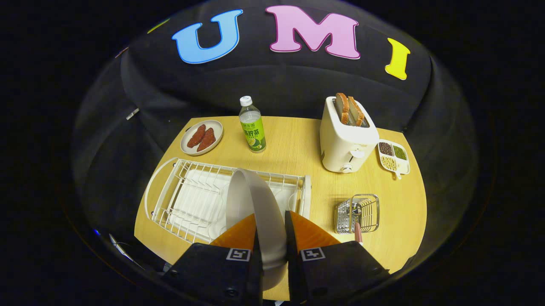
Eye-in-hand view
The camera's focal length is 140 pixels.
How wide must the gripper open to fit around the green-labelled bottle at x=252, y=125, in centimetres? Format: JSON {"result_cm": 5.7}
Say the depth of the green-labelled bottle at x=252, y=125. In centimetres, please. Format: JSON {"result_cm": 35.5}
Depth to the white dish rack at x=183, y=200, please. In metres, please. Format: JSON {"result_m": 0.354}
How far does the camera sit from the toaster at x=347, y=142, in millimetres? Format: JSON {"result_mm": 280}
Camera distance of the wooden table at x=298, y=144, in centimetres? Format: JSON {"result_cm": 47.7}
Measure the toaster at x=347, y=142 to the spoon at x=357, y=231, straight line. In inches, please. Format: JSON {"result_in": 8.5}
